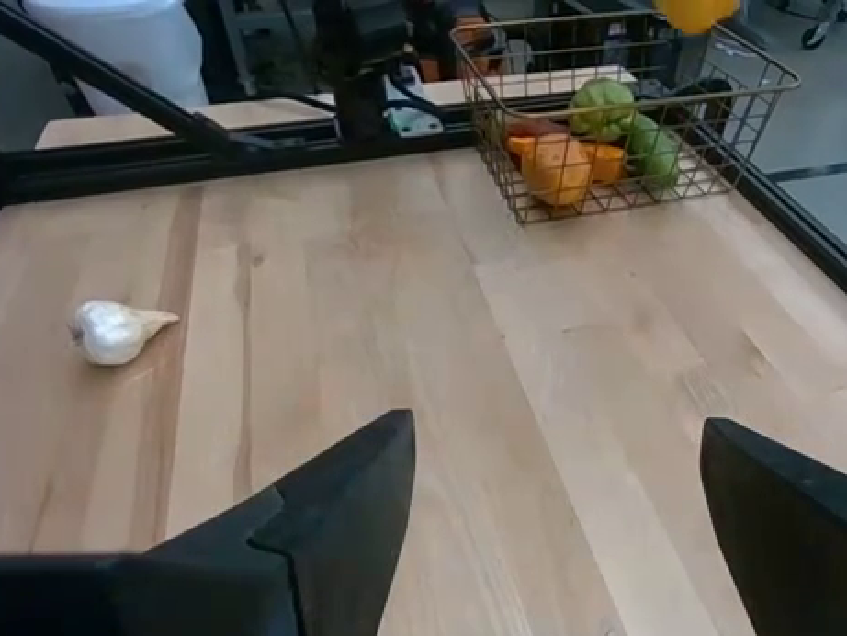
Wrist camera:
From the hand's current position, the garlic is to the left.
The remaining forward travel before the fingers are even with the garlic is 29 centimetres.
